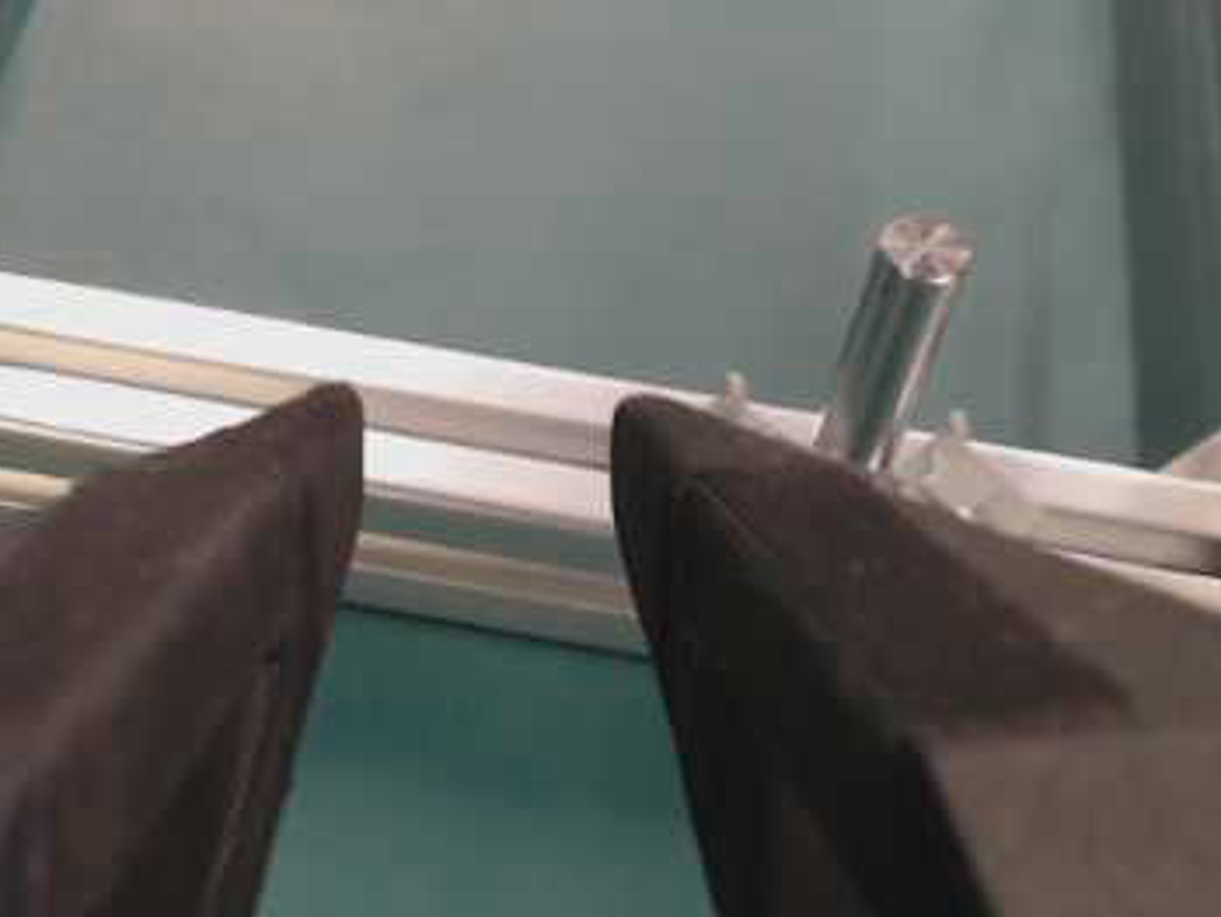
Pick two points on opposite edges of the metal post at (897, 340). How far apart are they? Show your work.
Real span ≈ 1.2 cm
Endpoints: (851, 324), (933, 354)
Apparent span = sqrt((933 - 851)^2 + (354 - 324)^2) = 87 px
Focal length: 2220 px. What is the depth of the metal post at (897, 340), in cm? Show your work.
Depth = focal length * real span / apparent span = 2220 * 1.2 / 87 = 30.6 cm
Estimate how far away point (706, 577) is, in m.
0.122
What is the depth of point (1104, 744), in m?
0.075
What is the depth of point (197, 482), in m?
0.119
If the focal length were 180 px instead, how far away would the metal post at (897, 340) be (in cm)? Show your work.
Depth = focal length * real span / apparent span = 180 * 1.2 / 87 = 2.5 cm
